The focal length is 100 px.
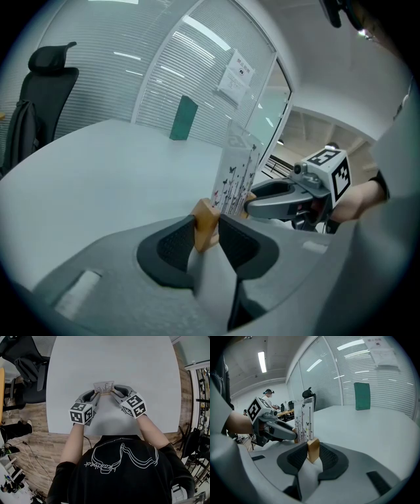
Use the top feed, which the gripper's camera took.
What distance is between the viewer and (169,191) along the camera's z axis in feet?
0.61

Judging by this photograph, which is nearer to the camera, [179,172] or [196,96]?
[179,172]

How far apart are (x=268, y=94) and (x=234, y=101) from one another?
0.74 m

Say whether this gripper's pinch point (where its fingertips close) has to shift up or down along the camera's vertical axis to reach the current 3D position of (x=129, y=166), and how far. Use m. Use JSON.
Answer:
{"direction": "up", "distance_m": 0.054}

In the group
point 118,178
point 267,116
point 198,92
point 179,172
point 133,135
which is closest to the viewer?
point 118,178

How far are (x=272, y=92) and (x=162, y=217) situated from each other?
6.216 feet

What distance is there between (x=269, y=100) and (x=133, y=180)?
180.9 centimetres

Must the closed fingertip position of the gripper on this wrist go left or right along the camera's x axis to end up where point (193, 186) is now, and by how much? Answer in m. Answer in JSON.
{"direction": "left", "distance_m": 0.043}

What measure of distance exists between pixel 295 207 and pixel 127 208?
0.23m

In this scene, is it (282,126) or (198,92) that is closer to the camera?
(198,92)

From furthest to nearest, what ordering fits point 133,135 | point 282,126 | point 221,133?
point 282,126 > point 221,133 > point 133,135

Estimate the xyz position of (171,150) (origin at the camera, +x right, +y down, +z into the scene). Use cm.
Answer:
(-15.2, -6.5, 39.2)

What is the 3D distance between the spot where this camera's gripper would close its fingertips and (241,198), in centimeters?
4.4

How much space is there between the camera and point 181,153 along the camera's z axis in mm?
413

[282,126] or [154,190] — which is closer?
[154,190]

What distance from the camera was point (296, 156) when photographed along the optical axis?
4.20 meters

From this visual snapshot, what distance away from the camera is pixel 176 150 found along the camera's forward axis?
1.345ft

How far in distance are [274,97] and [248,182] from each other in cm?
187.1

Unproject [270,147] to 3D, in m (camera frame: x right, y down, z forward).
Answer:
(1.209, -0.374, 1.731)

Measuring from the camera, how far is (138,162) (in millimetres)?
223

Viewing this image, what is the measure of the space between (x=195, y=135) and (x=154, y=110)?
402mm

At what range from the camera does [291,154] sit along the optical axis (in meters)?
4.43

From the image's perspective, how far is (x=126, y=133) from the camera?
0.37 m

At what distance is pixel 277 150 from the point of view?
488.3 centimetres

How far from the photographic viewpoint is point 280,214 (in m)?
0.11

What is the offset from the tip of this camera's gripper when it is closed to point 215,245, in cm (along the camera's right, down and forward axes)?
(0.2, 6.3, 1.4)

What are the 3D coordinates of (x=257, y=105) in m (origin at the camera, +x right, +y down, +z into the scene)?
(0.601, -0.763, 1.049)
